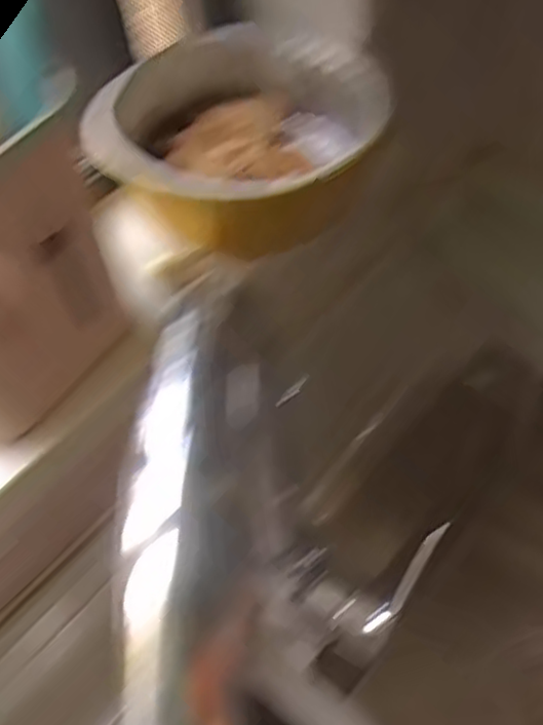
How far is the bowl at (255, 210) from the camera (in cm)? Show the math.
Opposite edges: (80, 125), (388, 125)
Real size ≈ 19.6 cm
Size in pixels = 388 - 80 = 308 px
Focal length ≈ 710 px
Distance = focal length × real size / size in pixels = 710 × 19.6 / 308 = 45.2 cm
